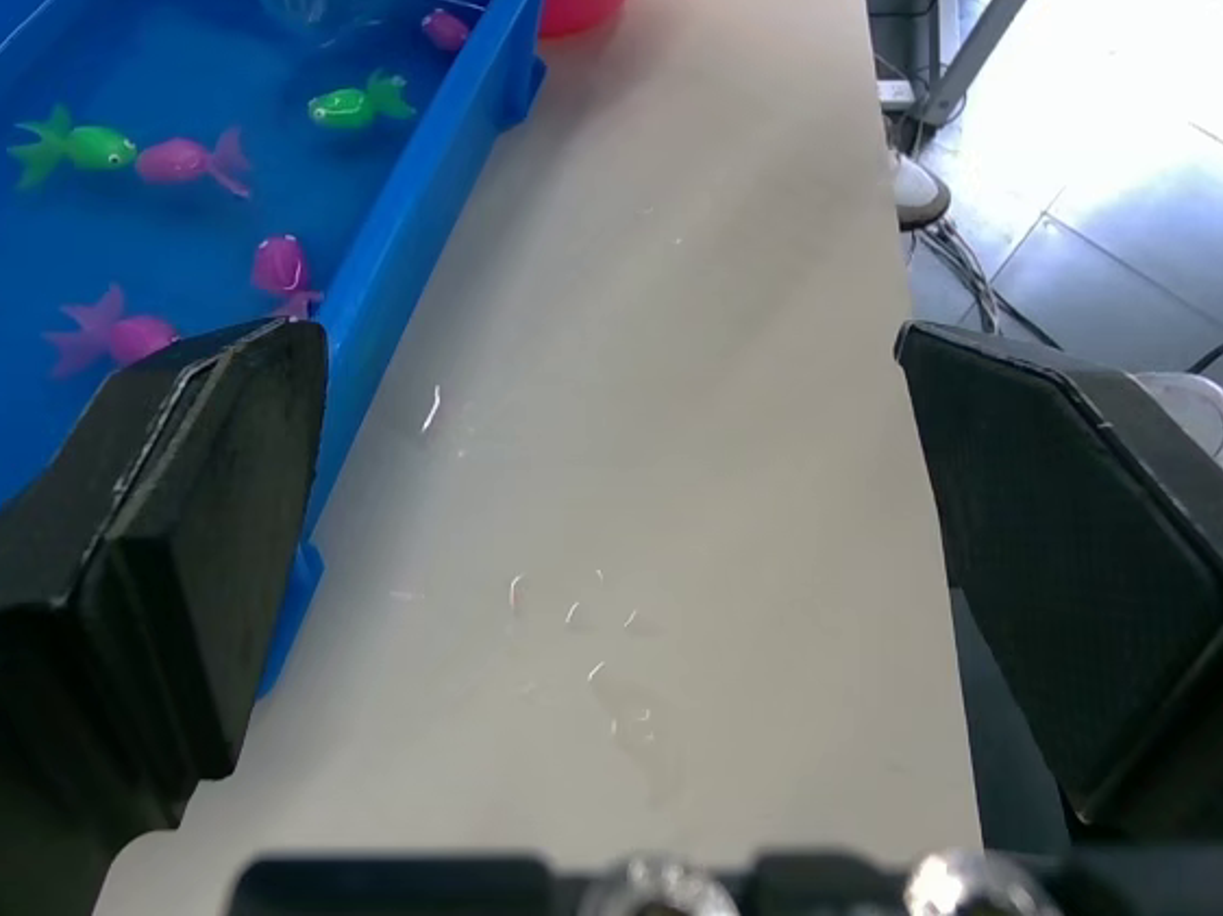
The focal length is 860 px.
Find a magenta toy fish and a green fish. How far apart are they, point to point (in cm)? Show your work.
Magenta toy fish: at (179, 159), depth ≈ 28.1 cm
Green fish: at (81, 144), depth ≈ 27.5 cm
Difference across the image ≈ 3.0 cm
Depth difference = 28.1 - 27.5 = 0.6 cm
Total distance = sqrt(difference across the image^2 + depth difference^2) = sqrt(3.0^2 + 0.6^2) = 3.1 cm
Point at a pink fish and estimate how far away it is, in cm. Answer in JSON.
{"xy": [281, 264], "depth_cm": 27.2}
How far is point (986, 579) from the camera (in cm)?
8.2
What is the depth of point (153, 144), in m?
0.292
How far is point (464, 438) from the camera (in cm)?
27.4
